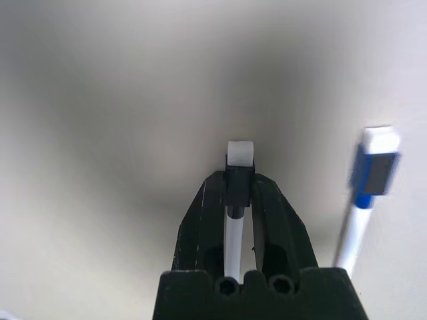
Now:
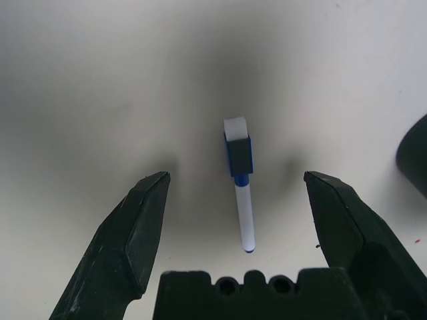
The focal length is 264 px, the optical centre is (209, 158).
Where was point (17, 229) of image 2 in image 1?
[129, 225]
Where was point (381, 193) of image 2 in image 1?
out of view
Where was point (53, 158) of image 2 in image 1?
[188, 159]
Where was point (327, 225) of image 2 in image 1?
on the gripper
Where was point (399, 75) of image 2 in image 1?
out of view
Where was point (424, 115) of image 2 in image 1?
out of view
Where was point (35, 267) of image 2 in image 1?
[130, 263]
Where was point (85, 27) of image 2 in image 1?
[271, 32]
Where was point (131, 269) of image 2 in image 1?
on the gripper
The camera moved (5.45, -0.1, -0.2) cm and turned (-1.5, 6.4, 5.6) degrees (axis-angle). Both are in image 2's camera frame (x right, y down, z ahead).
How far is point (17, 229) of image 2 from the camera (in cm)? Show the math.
Same point in image 1: (129, 225)
Lens distortion: small
Without the rotation = (129, 225) rotated by (1.5, -6.4, -5.6) degrees = (103, 229)
Shift in x = 103 - 17 = 86 px
Pixels from centre = 103 - 209 = -106 px
Depth = (focal length × move right - pixels from centre × move ahead) / shift = (264 × 5.45 - (-106) × (-0.2)) / 86 = (1438.8 - 21.2) / 86 = 1417.6 / 86 = 16.5 cm
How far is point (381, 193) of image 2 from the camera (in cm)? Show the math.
Same point in image 1: out of view, so can't triangulate
Estimated depth ≈ 17.1 cm
